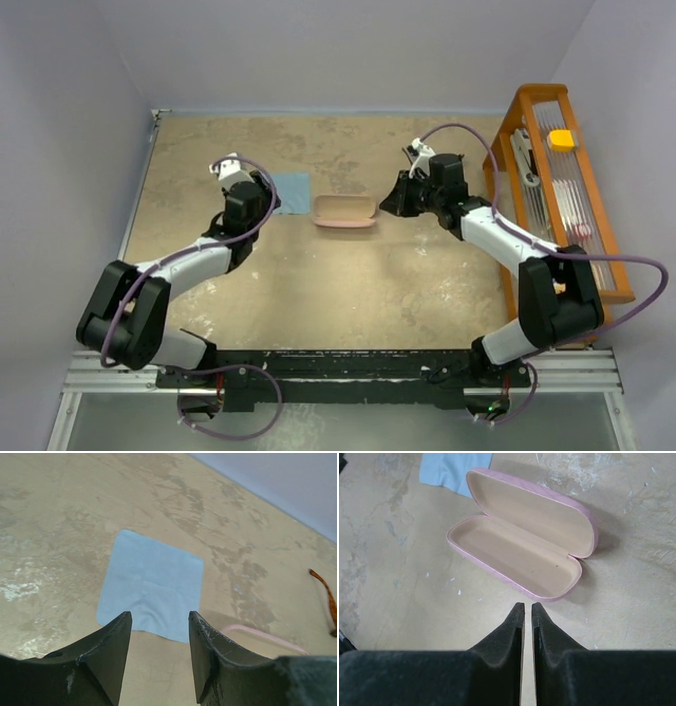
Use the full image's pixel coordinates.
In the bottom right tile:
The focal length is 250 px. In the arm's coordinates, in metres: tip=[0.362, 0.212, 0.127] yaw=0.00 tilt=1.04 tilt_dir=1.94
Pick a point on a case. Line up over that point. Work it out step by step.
Case: pixel (522, 543)
Going straight down, the gripper lands at: (588, 600)
Gap right in the image ≈ -0.073 m
Gap up in the image ≈ 0.064 m
Image right, in the arm's axes = (cos(yaw), sin(yaw)) = (cos(0.00), sin(0.00)) = (1.000, 0.000)
Image up, in the arm's axes = (-sin(yaw), cos(yaw)) = (0.000, 1.000)
Move = gap right * image right + gap up * image up = -0.073 * (1.000, 0.000) + 0.064 * (0.000, 1.000) = (-0.073, 0.064) m
New position = tip + move = (0.362, 0.212) + (-0.073, 0.064) = (0.289, 0.276) m
Distance to move = sqrt((-0.073)^2 + 0.064^2) = 0.097 m
Lined up before the move (within 0.02 m)? 0.097 >= 0.02, so no
